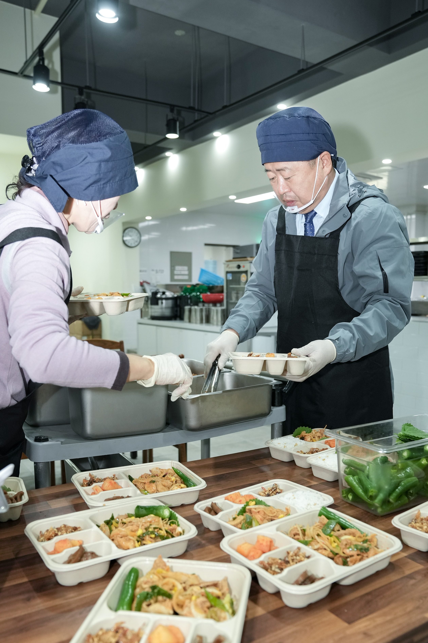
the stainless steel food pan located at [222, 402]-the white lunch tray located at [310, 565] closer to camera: The white lunch tray
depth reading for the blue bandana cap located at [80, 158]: 1.43 metres
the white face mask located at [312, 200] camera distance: 1.98 metres
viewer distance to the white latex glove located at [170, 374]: 1.53 metres
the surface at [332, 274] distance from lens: 1.98 metres
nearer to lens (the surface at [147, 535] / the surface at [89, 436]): The surface at [147, 535]
